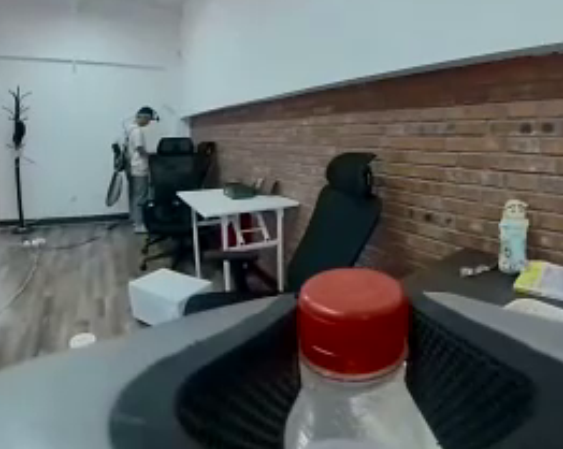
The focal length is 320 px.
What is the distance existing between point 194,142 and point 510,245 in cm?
417.5

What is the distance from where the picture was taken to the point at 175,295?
1.989m

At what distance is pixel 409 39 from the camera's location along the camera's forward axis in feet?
3.237

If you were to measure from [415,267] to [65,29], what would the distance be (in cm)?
494.0

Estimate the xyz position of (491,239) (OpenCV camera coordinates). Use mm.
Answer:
(720, 84, 1007)

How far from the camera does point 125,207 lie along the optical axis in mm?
4483

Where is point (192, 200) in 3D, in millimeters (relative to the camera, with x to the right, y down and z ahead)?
(-601, -146, 2223)

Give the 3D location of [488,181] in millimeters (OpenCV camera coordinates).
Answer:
(707, -120, 970)

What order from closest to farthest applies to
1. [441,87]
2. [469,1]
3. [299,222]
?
[469,1] < [441,87] < [299,222]

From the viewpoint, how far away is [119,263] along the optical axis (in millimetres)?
3090

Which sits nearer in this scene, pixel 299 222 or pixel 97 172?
pixel 299 222

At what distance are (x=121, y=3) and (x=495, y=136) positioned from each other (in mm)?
5013

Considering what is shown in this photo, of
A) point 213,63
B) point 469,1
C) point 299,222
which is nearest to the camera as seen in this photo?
point 469,1

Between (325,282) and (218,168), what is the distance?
3554 mm

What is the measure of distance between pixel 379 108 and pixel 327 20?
1.748 feet

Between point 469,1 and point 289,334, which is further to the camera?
point 469,1

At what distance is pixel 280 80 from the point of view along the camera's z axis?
6.094ft

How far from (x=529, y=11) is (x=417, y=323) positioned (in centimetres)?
100.4

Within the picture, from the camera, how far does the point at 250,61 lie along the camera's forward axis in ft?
7.248

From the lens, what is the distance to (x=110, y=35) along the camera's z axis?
385.9 cm

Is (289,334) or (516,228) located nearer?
(289,334)

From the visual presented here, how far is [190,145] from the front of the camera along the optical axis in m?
3.161

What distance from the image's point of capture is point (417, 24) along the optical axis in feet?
3.075
